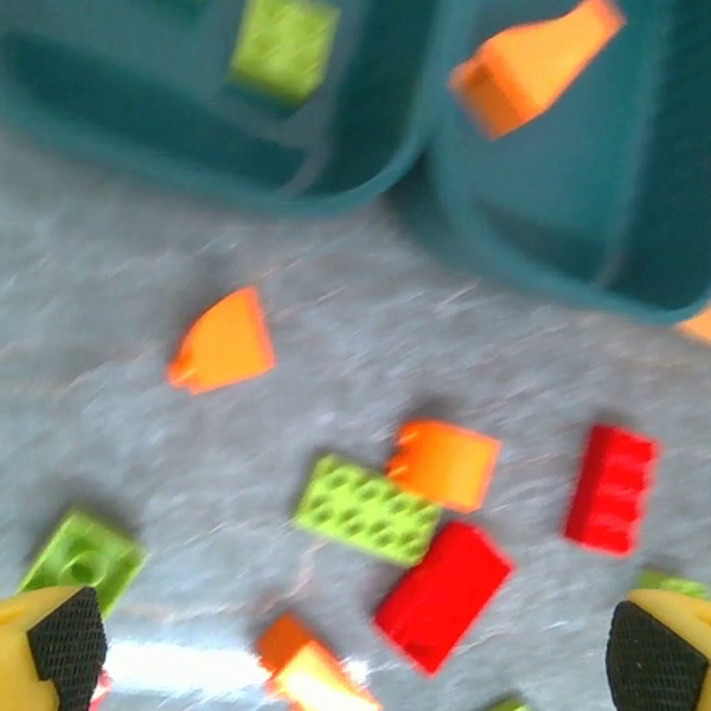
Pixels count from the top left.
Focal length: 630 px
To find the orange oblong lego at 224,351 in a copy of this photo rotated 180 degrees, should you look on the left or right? Right.
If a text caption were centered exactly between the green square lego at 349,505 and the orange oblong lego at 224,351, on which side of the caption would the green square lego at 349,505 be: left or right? Right.
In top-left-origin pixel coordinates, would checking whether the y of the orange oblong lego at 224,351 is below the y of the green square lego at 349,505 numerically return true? Yes.
